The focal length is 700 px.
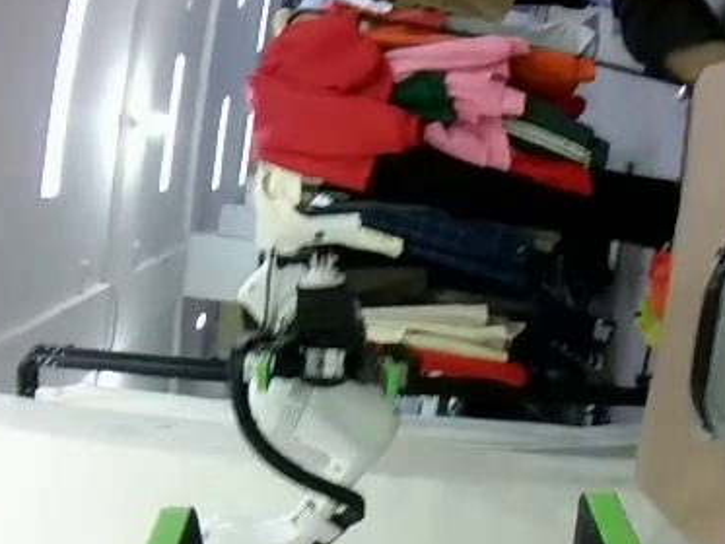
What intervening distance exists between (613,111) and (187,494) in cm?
253.4

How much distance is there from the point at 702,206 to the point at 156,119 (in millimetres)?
3870

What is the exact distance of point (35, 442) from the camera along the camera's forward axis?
1.722m

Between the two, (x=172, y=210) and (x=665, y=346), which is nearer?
(x=665, y=346)

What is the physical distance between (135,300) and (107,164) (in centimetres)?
104.8

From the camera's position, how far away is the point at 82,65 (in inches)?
116.93

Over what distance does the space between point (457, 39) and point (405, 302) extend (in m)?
0.721

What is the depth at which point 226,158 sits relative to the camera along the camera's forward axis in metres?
5.850

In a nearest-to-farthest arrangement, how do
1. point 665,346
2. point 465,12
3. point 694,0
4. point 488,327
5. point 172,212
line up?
point 665,346 < point 694,0 < point 488,327 < point 465,12 < point 172,212

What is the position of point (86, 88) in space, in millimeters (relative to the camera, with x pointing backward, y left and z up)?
(-3049, 1283, 865)

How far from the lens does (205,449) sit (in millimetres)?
1791

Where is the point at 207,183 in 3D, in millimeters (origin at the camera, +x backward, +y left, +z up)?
(-5630, 1264, 725)

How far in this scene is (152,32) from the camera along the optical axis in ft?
12.658

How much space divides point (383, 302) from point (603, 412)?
141.8 cm

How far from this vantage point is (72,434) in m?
1.750

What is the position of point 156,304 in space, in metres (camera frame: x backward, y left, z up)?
(-4.724, 1.420, -0.211)

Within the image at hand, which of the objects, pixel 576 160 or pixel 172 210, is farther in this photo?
pixel 172 210

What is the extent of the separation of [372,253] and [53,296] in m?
1.804

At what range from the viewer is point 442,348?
1.968 meters

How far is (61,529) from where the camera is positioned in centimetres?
174.8

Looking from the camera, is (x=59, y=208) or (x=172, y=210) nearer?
(x=59, y=208)

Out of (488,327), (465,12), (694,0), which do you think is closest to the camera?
(694,0)

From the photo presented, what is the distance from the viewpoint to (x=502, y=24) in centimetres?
306.1
